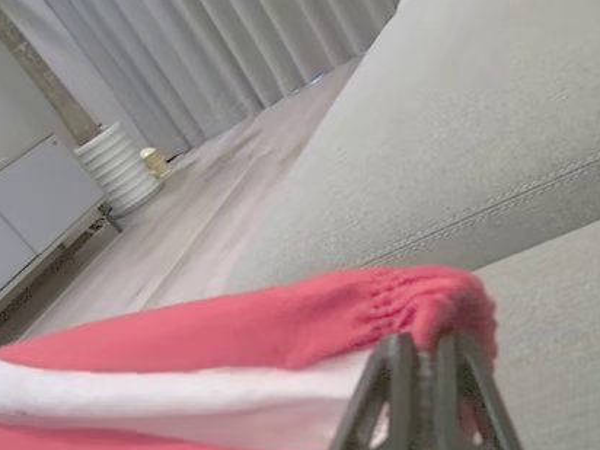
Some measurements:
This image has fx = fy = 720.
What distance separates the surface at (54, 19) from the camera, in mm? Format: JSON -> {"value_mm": 4044}
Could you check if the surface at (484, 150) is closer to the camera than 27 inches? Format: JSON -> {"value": true}
